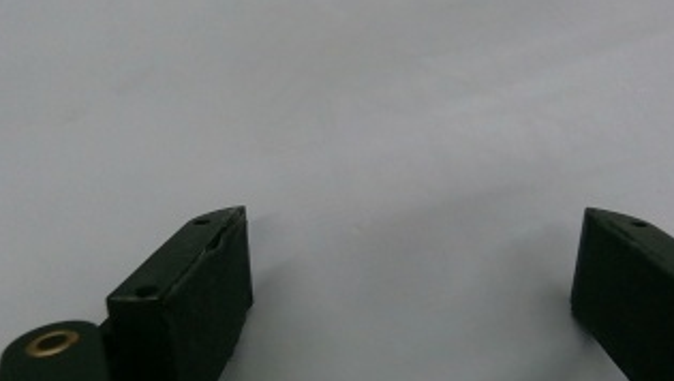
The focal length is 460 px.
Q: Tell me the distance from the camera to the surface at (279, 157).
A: 0.132 m
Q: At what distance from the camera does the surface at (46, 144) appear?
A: 0.137 m
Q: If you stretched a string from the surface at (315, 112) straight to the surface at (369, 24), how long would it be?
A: 0.039 m
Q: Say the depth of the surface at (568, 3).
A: 0.155 m
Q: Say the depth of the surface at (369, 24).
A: 0.154 m
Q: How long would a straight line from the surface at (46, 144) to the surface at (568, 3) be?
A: 0.170 m
